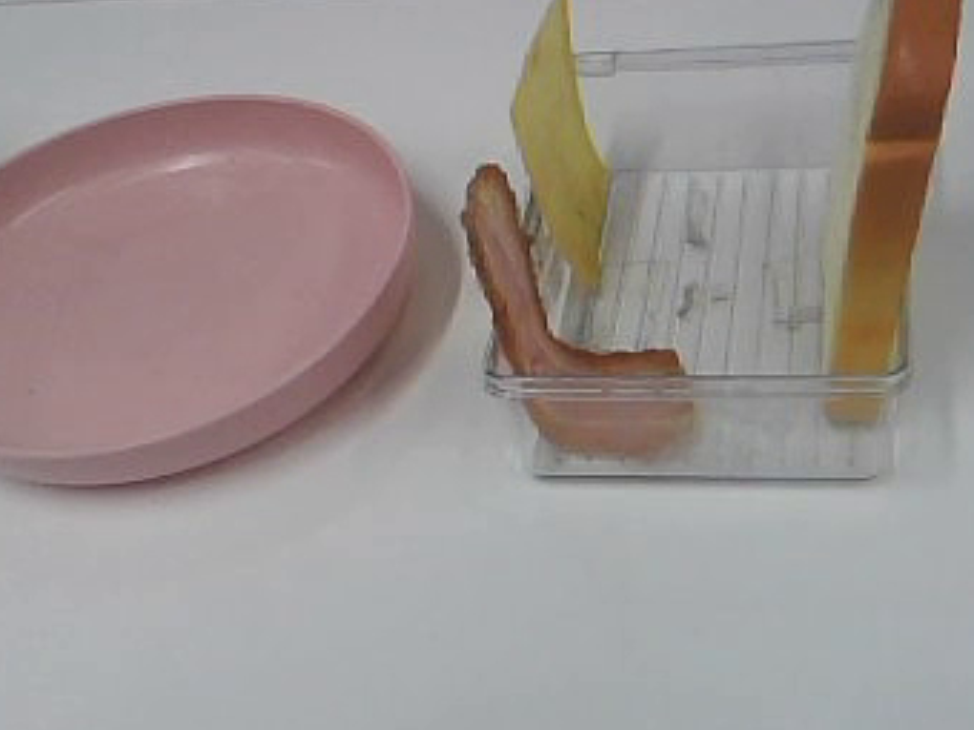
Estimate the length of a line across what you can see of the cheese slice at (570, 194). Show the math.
Real size ≈ 9.2 cm
Opposite edges: (535, 34), (592, 291)
Size in pixels = √((592 - 535)² + (291 - 34)²) = 263 px
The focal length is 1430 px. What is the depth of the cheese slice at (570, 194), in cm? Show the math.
Depth = focal length · real size / size in pixels = 1430 · 9.2 / 263 = 50.0 cm
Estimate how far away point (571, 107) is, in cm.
53.9
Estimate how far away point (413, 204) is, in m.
0.593
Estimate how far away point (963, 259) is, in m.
0.532
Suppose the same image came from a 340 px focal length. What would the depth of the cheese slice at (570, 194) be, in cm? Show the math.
Depth = focal length · real size / size in pixels = 340 · 9.2 / 263 = 11.9 cm
